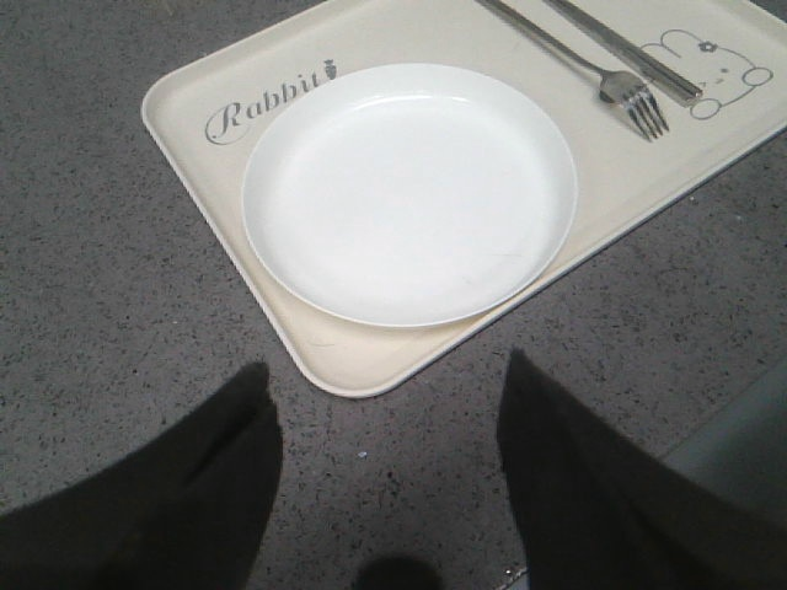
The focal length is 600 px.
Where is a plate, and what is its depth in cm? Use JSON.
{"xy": [411, 189], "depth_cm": 35.2}
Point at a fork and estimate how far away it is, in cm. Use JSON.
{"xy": [624, 89], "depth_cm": 36.7}
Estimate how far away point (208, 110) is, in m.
0.40
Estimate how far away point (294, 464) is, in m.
0.28
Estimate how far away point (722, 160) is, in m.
0.35
